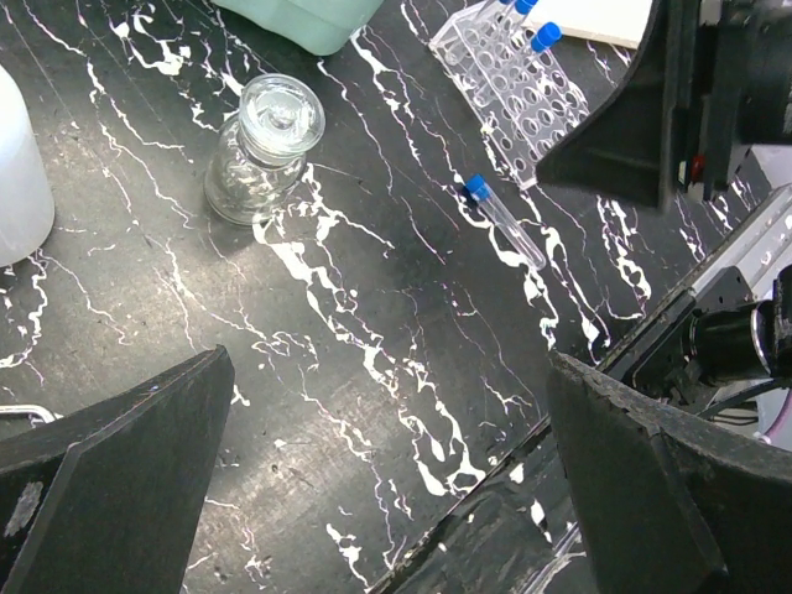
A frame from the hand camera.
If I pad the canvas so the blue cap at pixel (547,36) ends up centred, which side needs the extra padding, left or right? right
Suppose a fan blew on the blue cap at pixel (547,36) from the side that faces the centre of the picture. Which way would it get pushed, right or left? right
